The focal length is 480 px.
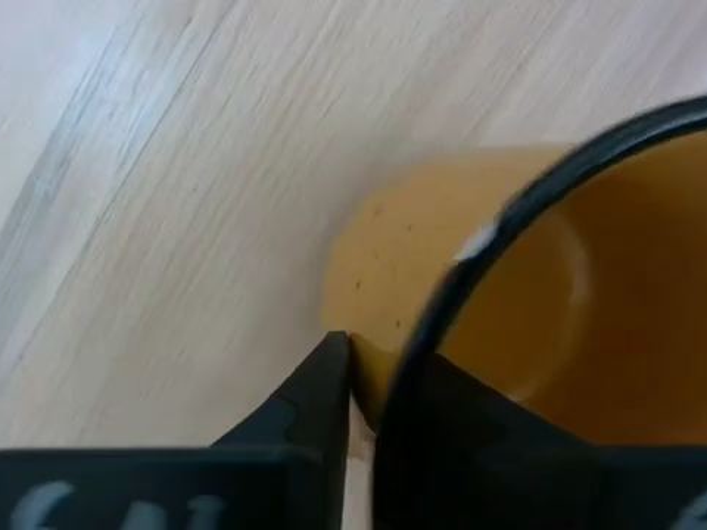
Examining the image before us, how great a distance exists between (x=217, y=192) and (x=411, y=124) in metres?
0.080

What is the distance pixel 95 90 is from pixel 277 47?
70 mm

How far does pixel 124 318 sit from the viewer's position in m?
0.174

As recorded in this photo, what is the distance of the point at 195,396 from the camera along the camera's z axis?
0.642 ft

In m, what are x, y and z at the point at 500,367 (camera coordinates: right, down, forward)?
(0.053, 0.038, 0.179)

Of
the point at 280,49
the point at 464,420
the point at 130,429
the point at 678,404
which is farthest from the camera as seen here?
the point at 130,429

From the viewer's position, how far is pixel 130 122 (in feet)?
0.578

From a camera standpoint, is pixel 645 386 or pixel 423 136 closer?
pixel 645 386

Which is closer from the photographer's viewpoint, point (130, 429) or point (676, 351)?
point (676, 351)

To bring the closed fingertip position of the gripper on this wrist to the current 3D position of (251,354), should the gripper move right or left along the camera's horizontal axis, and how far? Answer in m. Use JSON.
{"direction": "left", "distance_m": 0.046}

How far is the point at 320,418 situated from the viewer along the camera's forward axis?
0.066 meters

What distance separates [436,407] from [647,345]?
11.4 centimetres

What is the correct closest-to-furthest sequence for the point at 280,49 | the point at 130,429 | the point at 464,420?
the point at 464,420
the point at 280,49
the point at 130,429

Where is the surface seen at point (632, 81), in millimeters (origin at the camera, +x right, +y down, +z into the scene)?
(118, -78, 210)

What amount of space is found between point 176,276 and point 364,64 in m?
0.106

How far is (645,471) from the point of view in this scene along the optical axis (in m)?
0.036

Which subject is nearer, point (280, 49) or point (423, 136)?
point (280, 49)

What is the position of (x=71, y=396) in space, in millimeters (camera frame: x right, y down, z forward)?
(-109, 51, 176)

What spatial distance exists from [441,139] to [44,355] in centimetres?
18.4

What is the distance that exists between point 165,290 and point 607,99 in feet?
0.652

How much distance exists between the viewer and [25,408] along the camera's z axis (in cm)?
18.6

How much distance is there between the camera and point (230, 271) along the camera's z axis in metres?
0.185

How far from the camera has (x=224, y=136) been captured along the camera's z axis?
0.544 feet

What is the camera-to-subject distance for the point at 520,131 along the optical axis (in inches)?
7.95

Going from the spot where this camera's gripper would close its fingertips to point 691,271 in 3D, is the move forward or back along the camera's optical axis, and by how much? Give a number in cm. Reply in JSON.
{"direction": "forward", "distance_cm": 2.9}

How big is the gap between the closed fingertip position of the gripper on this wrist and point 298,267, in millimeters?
90

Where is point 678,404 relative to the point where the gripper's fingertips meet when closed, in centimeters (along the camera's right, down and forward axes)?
(9.0, 2.0, 3.1)
